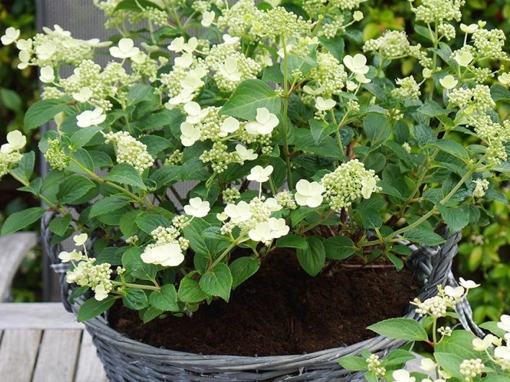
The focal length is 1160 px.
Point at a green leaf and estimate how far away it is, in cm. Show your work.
Location: (400, 329)
Opposite edges: (368, 326), (426, 333)
Apparent span = sqrt((426 - 368)^2 + (333 - 326)^2) = 58 px
Physical span ≈ 6.0 cm
Depth = focal length * physical span / apparent span = 1160 * 6.0 / 58 = 120.0 cm
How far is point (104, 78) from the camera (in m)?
1.362
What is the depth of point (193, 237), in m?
1.266
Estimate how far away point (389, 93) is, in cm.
142.7
